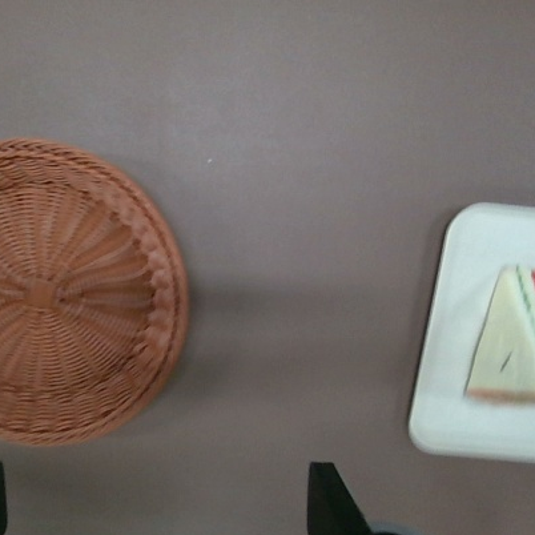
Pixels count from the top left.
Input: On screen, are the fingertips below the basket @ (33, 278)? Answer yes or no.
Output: Yes.
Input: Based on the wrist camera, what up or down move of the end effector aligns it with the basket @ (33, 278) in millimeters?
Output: Up: 19 millimeters.
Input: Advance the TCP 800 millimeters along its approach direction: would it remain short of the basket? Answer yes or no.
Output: No.
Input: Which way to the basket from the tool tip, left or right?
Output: Left.
